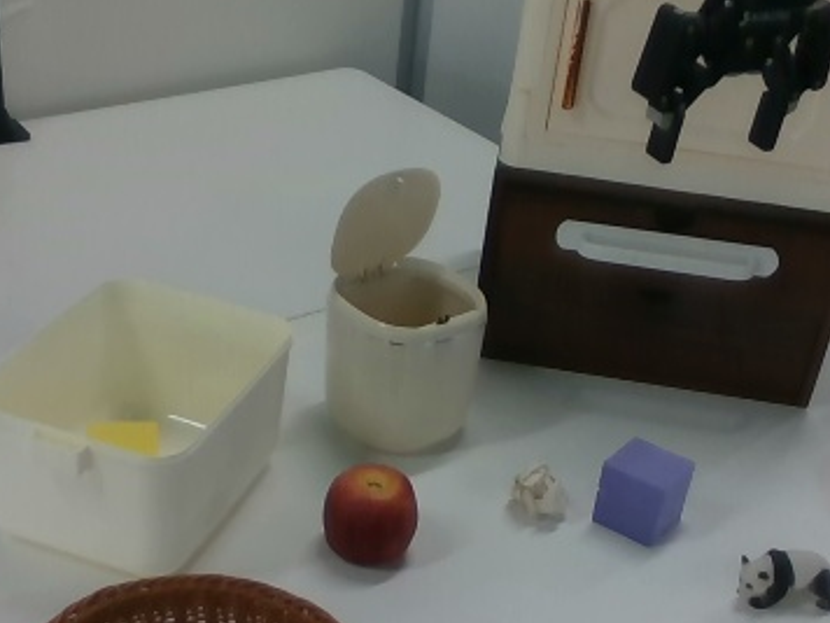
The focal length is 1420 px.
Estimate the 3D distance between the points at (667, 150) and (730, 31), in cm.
8.7
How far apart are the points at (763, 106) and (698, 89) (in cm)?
9.0
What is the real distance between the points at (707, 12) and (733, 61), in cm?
3.6
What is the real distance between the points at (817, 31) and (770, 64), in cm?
4.1
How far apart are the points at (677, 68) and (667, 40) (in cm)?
1.9
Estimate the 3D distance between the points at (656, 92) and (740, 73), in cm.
6.8
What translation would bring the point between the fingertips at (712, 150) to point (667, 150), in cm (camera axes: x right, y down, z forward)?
-3.8, 0.6, -3.3
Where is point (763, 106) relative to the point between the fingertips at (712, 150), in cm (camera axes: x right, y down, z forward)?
3.8, -3.3, 0.9
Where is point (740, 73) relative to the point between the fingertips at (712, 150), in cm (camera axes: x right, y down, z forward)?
0.8, -4.3, -4.7
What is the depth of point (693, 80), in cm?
93.6
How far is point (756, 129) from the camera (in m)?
1.016
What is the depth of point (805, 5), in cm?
90.4
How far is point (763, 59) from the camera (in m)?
0.952
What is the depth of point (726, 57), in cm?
92.7
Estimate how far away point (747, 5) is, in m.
0.901
